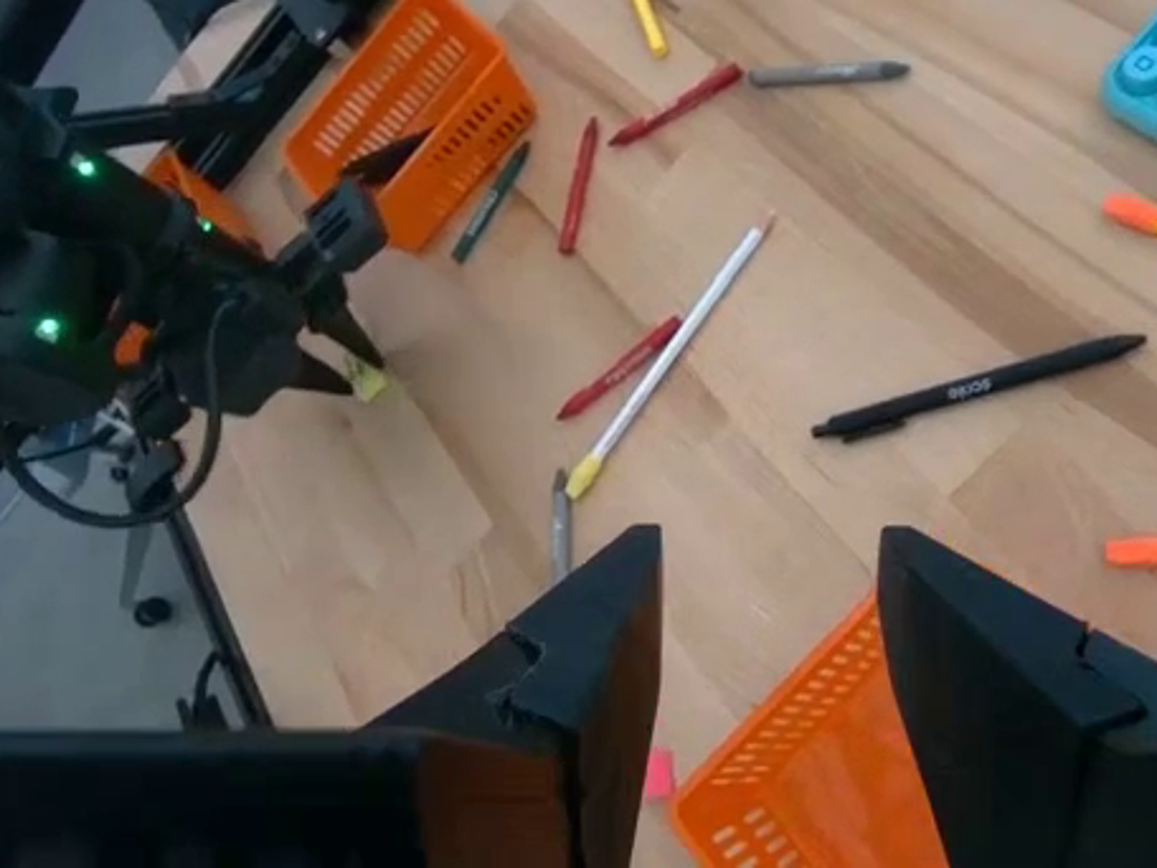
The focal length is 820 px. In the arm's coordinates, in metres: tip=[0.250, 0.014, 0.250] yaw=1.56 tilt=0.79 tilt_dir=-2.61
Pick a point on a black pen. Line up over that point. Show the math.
Black pen: at (874, 420)
Spot straight below the gripper: (1021, 633)
Offset right in the picture ≈ -0.053 m
Offset up in the picture ≈ 0.095 m
Picture right, in the arm's axes = (cos(yaw), sin(yaw)) = (cos(1.56), sin(1.56)) = (0.011, 1.000)
Picture up, in the arm's axes = (-sin(yaw), cos(yaw)) = (-1.000, 0.011)
Move = offset right · picture right + offset up · picture up = -0.053 · (0.011, 1.000) + 0.095 · (-1.000, 0.011) = (-0.096, -0.052) m
Target = tip + move = (0.250, 0.014) + (-0.096, -0.052) = (0.154, -0.038) m
Distance to move = √((-0.096)² + (-0.052)²) = 0.109 m
Lined up before moving (within 0.02 m)? 0.109 ≥ 0.02, so no
